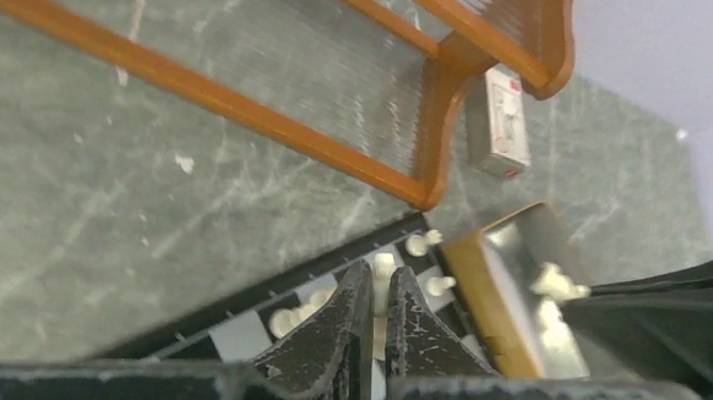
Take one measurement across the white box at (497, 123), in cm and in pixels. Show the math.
Physical span ~ 6.1 cm
Edge pixels: (467, 127), (523, 120)
Span in pixels = sqrt((523 - 467)**2 + (127 - 120)**2) = 56 px
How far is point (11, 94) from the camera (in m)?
0.31
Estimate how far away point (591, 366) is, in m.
0.53
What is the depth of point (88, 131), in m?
0.33
